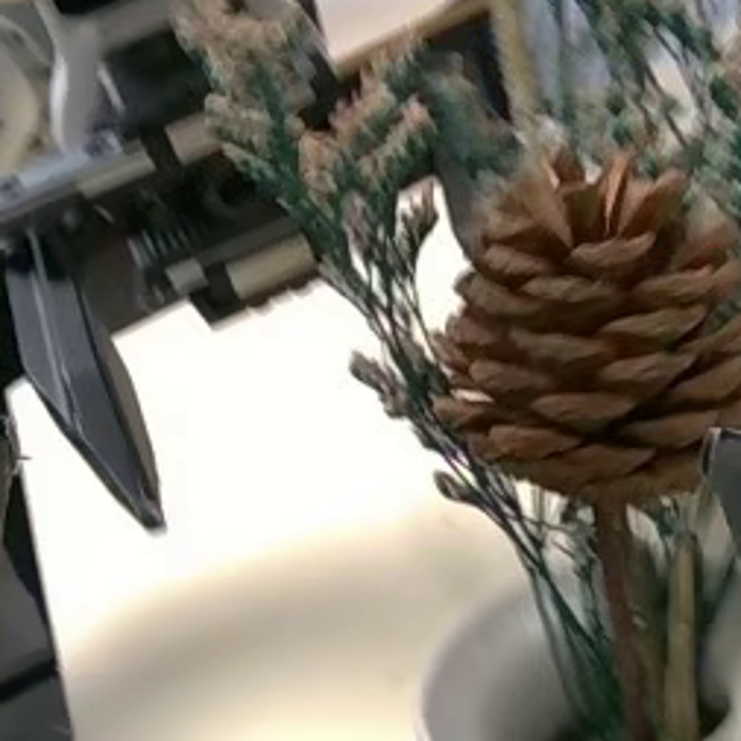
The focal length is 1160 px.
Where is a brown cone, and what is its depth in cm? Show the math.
Position in the image: (596, 344)
Edge pixels: (556, 491), (674, 172)
Size in pixels = sqrt((674 - 556)^2 + (491 - 172)^2) = 340 px
Actual size ≈ 4.2 cm
Distance = focal length * actual size / size in pixels = 1160 * 4.2 / 340 = 14.3 cm
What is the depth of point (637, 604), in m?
0.168
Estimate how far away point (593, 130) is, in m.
0.200
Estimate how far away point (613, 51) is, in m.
0.196
